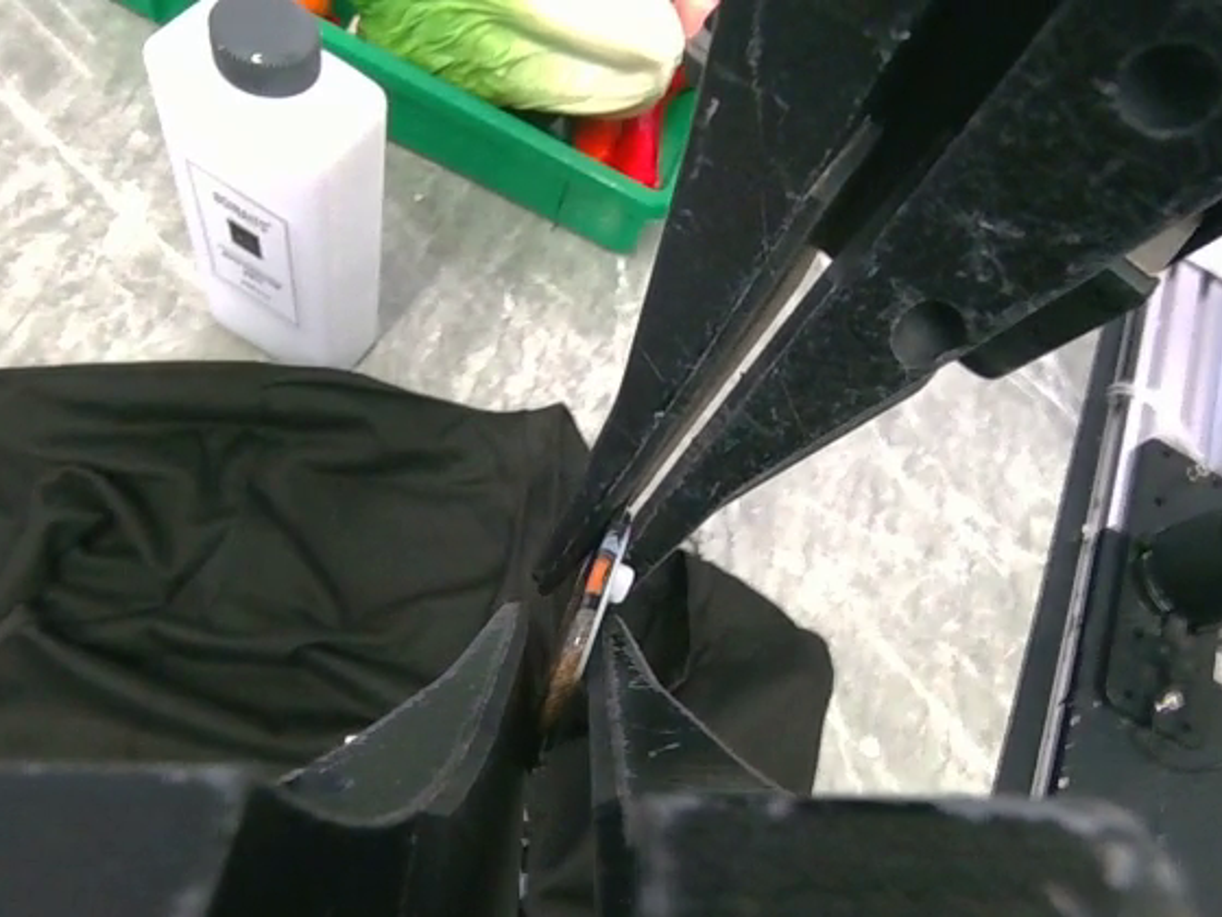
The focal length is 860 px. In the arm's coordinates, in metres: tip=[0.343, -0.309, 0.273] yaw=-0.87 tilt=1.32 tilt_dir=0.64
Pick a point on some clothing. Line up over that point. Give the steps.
Clothing: at (173, 562)
Where the gripper would land: (565, 631)
Offset right in the image ≈ -0.131 m
Offset up in the image ≈ 0.092 m
Image right, in the arm's axes = (cos(yaw), sin(yaw)) = (cos(-0.87), sin(-0.87)) = (0.645, -0.764)
Image up, in the arm's axes = (-sin(yaw), cos(yaw)) = (0.764, 0.645)
Move = offset right × image right + offset up × image up = -0.131 × (0.645, -0.764) + 0.092 × (0.764, 0.645) = (-0.014, 0.159) m
New position = tip + move = (0.343, -0.309) + (-0.014, 0.159) = (0.329, -0.150) m
Length of the move = √((-0.014)² + 0.159²) = 0.160 m
Already lined up (within 0.02 m)? 0.160 ≥ 0.02, so no
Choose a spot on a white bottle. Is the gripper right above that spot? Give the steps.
White bottle: at (269, 125)
Where the gripper would land: (565, 631)
Offset right in the image ≈ -0.093 m
Offset up in the image ≈ 0.200 m
Image right, in the arm's axes = (cos(yaw), sin(yaw)) = (cos(-0.87), sin(-0.87)) = (0.645, -0.764)
Image up, in the arm's axes = (-sin(yaw), cos(yaw)) = (0.764, 0.645)
Move = offset right × image right + offset up × image up = -0.093 × (0.645, -0.764) + 0.200 × (0.764, 0.645) = (0.093, 0.200) m
New position = tip + move = (0.343, -0.309) + (0.093, 0.200) = (0.436, -0.109) m
Length of the move = √(0.093² + 0.200²) = 0.221 m
Lined up (within 0.02 m)? 0.221 ≥ 0.02, so no
